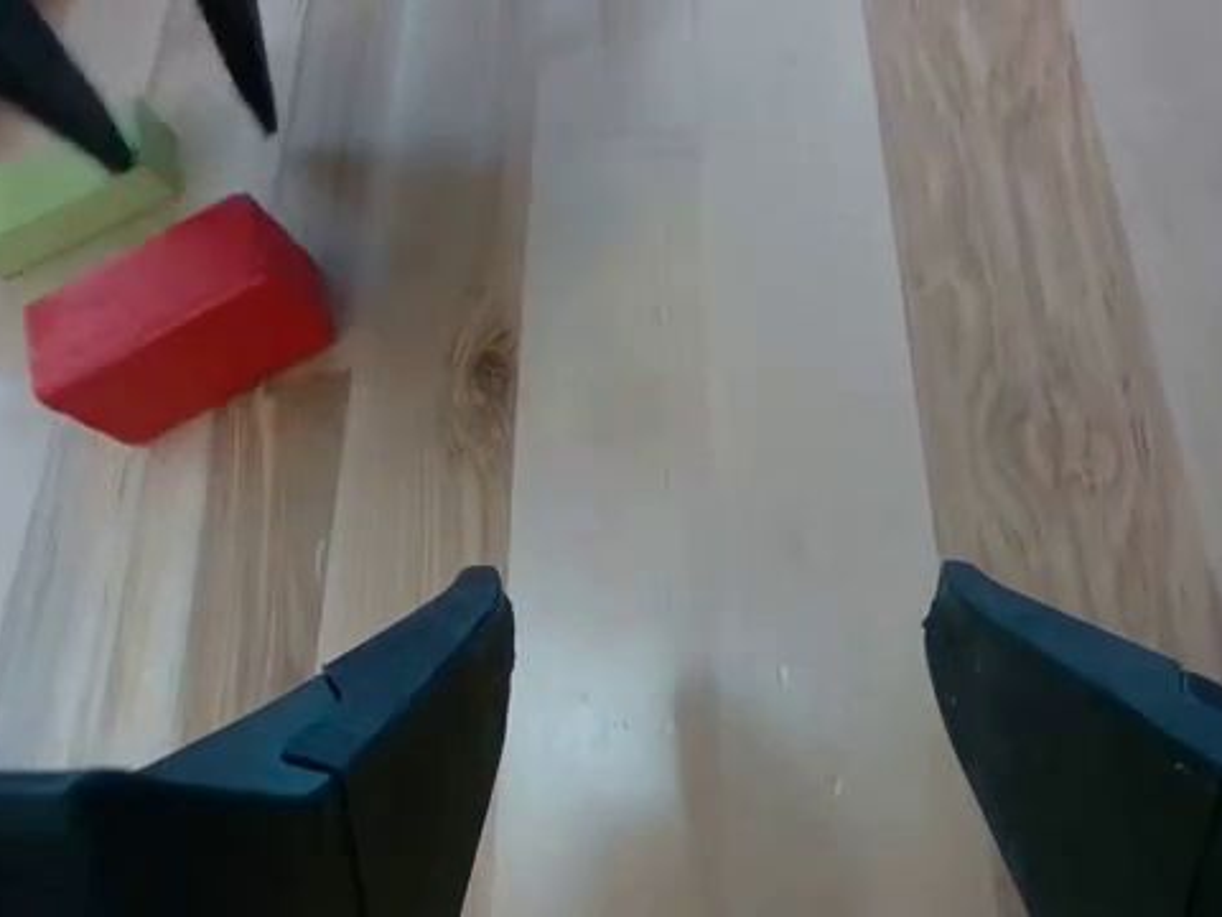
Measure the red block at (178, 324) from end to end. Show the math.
Physical size ≈ 6.8 cm
Opposite edges: (39, 398), (307, 257)
Size in pixels = √((307 − 39)² + (398 − 257)²) = 303 px
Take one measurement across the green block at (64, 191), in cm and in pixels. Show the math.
Physical size ≈ 2.9 cm
Opposite edges: (45, 150), (85, 238)
Size in pixels = √((85 − 45)² + (238 − 150)²) = 97 px
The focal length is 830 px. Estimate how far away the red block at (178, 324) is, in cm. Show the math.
Depth = focal length × physical size ÷ size in pixels = 830 × 6.8 ÷ 303 = 18.6 cm
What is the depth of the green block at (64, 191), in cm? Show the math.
Depth = focal length × physical size ÷ size in pixels = 830 × 2.9 ÷ 97 = 24.8 cm
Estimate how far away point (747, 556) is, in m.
0.17
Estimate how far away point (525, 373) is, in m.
0.20
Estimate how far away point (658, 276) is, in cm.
19.6
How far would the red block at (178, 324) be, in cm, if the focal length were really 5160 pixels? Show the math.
Depth = focal length × physical size ÷ size in pixels = 5160 × 6.8 ÷ 303 = 115.8 cm
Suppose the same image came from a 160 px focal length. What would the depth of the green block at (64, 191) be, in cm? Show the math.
Depth = focal length × physical size ÷ size in pixels = 160 × 2.9 ÷ 97 = 4.8 cm
